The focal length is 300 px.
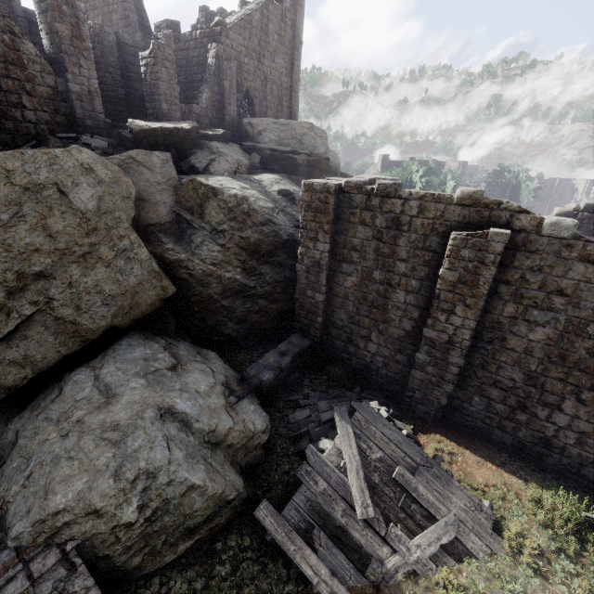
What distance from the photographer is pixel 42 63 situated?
1202cm

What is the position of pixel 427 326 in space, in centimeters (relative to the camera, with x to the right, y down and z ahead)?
(414, 93, 944)

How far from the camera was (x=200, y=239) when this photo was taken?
39.6 ft

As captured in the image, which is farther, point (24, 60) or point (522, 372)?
point (24, 60)

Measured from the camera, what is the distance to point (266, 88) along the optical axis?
80.0 feet

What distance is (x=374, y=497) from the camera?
708cm

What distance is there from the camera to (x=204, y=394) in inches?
336

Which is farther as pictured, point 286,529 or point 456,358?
point 456,358

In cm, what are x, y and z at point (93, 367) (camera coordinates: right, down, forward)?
(-622, 214, 906)

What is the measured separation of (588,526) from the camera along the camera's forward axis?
23.9 feet

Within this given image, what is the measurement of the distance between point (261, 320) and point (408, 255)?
22.7 feet

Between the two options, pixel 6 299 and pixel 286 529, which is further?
pixel 6 299

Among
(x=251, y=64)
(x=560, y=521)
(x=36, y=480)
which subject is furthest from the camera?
(x=251, y=64)

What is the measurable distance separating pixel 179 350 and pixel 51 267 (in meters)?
4.62

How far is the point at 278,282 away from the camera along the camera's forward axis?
12.9 metres

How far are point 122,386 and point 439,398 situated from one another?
9.85 meters

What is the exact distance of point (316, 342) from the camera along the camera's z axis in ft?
40.7

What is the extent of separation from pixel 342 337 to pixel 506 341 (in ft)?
17.9

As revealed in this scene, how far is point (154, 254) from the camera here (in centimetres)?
1148

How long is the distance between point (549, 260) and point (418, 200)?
366 centimetres

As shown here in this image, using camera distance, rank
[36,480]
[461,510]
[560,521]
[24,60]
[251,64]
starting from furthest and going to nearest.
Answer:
[251,64], [24,60], [560,521], [461,510], [36,480]

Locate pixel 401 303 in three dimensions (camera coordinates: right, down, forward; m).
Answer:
(3.54, 0.20, 10.08)

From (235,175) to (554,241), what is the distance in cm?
1297
